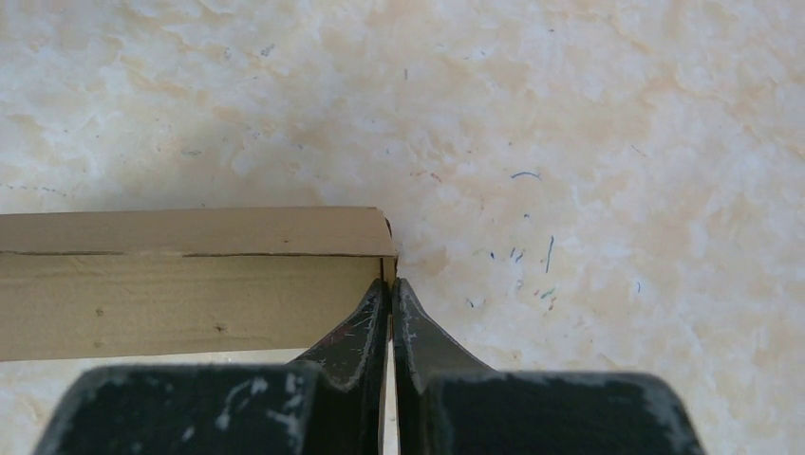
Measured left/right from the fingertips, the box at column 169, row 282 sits 0.071 meters left.
